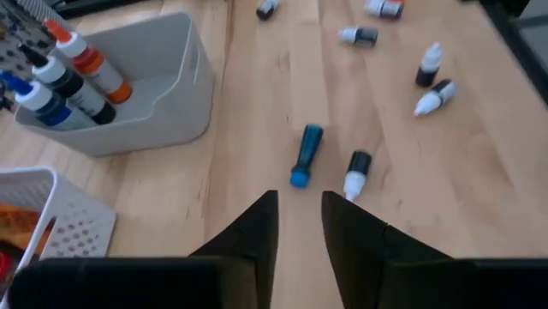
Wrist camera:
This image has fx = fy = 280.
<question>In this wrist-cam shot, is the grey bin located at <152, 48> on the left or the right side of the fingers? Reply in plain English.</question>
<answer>Relative to my fingers, the grey bin located at <152, 48> is on my left.</answer>
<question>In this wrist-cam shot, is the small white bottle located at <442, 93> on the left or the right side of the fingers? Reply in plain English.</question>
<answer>Relative to my fingers, the small white bottle located at <442, 93> is on my right.</answer>
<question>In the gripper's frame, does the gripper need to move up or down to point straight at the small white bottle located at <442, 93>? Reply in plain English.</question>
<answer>In the gripper's own frame, pointing straight at the small white bottle located at <442, 93> requires the gripper to move up.</answer>
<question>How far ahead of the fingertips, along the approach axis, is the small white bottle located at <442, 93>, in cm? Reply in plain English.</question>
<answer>The fingertips would come level with the small white bottle located at <442, 93> after a forward move of 18.1cm.</answer>
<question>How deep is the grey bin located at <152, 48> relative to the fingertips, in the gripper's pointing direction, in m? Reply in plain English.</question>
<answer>The axial distance from the jaws to the grey bin located at <152, 48> is 0.294m.</answer>
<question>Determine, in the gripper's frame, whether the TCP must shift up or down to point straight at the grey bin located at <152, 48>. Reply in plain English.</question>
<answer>In the gripper's frame, pointing straight at the grey bin located at <152, 48> requires the gripper to move up.</answer>
